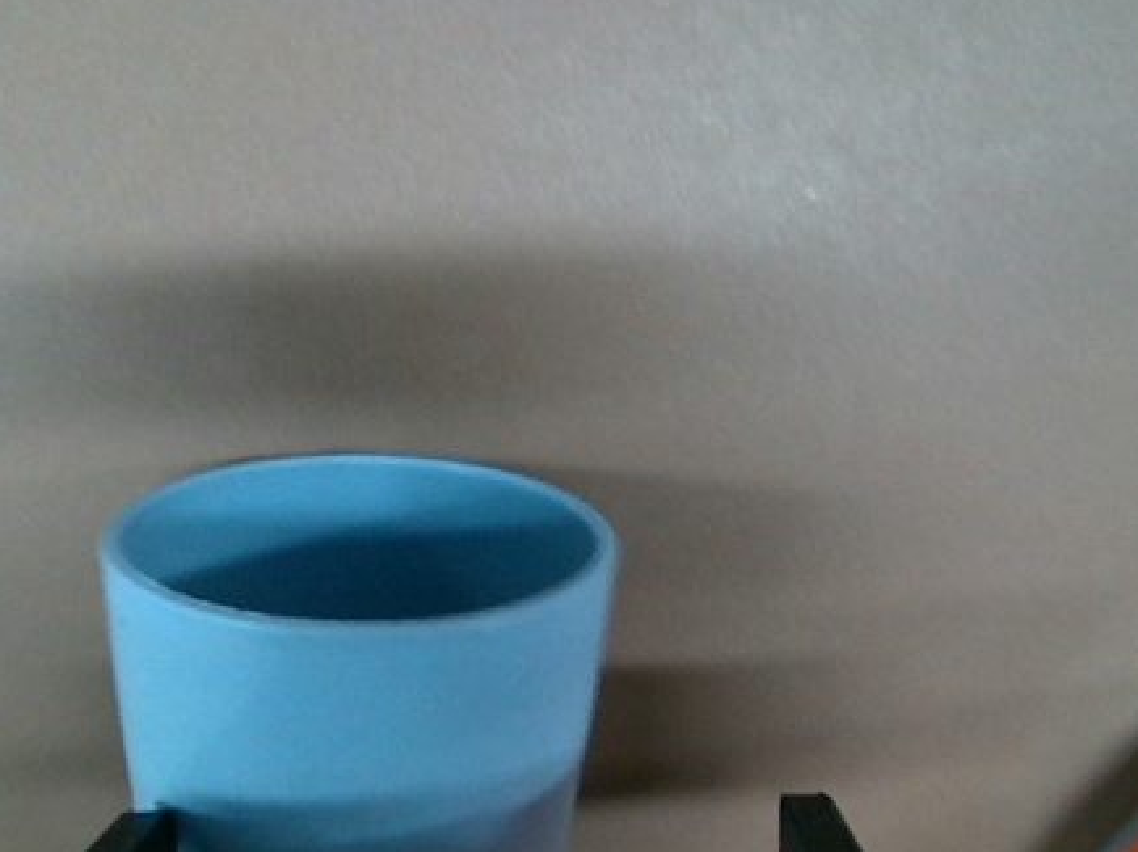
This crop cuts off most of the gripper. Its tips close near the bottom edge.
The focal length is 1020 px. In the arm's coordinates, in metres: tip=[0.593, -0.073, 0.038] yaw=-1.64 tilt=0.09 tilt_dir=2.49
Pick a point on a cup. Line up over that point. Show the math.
Cup: at (360, 680)
Going straight down, the gripper lands at: (482, 816)
Offset right in the image ≈ -0.014 m
Offset up in the image ≈ 0.033 m
Image right, in the arm's axes = (cos(yaw), sin(yaw)) = (cos(-1.64), sin(-1.64)) = (-0.069, -0.998)
Image up, in the arm's axes = (-sin(yaw), cos(yaw)) = (0.998, -0.069)
Move = offset right · image right + offset up · image up = -0.014 · (-0.069, -0.998) + 0.033 · (0.998, -0.069) = (0.034, 0.012) m
New position = tip + move = (0.593, -0.073) + (0.034, 0.012) = (0.627, -0.061) m
Length of the move = √(0.034² + 0.012²) = 0.036 m
Lined up before the move (within 0.02 m)? 0.036 ≥ 0.02, so no
